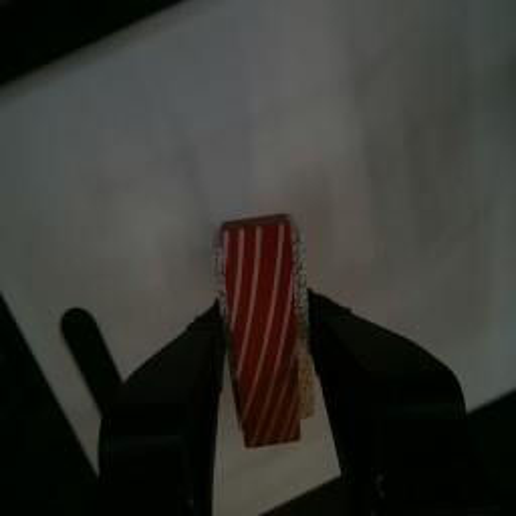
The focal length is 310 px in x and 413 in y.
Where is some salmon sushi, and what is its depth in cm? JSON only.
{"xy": [263, 333], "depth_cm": 11.3}
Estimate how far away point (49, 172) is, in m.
0.17
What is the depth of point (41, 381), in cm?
20.7
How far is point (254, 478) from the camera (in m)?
0.25
